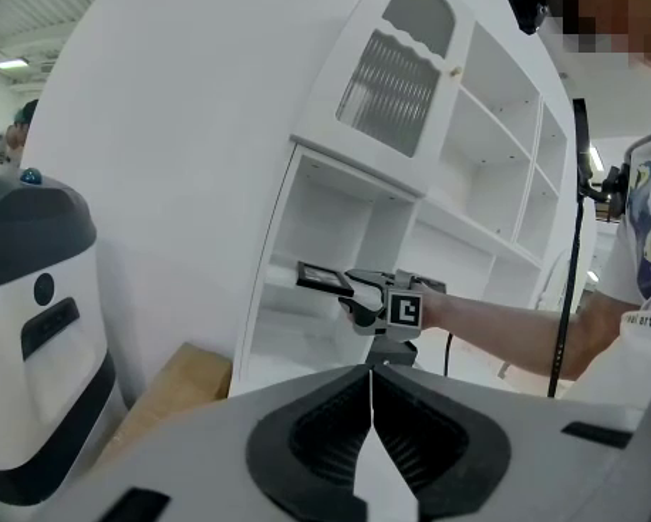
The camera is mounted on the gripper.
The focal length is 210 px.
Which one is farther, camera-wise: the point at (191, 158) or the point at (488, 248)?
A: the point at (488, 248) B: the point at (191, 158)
A: the point at (488, 248)
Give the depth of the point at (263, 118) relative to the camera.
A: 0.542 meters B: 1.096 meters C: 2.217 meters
A: 0.542 meters
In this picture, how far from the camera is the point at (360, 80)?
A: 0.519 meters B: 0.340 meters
B: 0.340 meters
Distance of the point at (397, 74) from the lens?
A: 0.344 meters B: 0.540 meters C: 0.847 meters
A: 0.344 meters
